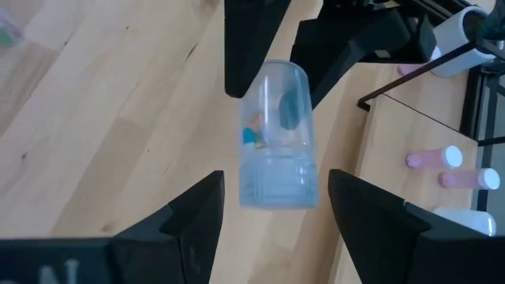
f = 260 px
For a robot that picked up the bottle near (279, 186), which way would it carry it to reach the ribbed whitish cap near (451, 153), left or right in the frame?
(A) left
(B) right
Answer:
(B)
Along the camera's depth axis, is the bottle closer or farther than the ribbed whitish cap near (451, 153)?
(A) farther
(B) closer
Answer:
(B)
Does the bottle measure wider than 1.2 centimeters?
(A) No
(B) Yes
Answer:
(B)
